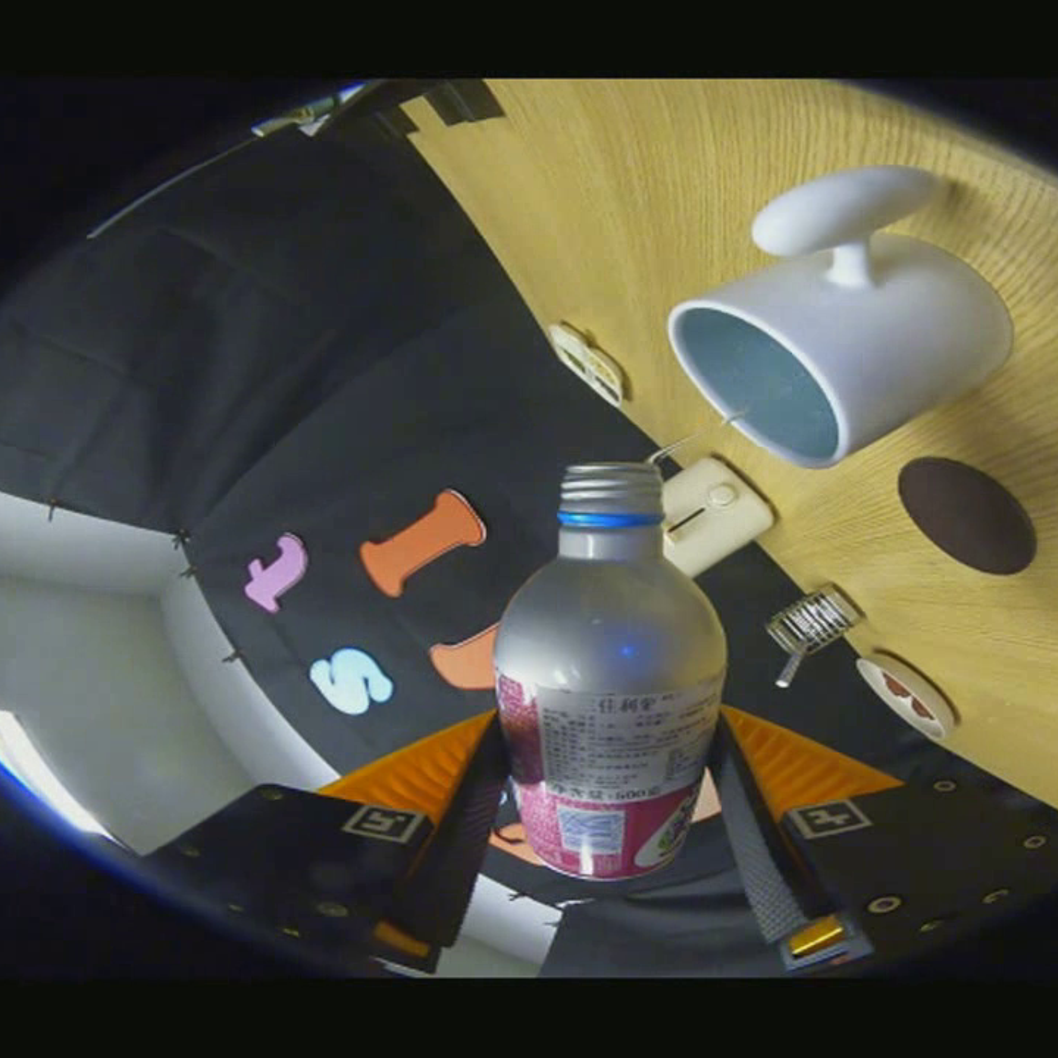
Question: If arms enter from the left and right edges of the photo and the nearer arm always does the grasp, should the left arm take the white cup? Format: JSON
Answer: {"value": "no"}

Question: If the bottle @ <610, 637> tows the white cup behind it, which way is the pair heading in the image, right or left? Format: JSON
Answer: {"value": "left"}

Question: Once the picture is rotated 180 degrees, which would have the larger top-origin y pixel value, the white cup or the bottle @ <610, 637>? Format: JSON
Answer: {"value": "the white cup"}

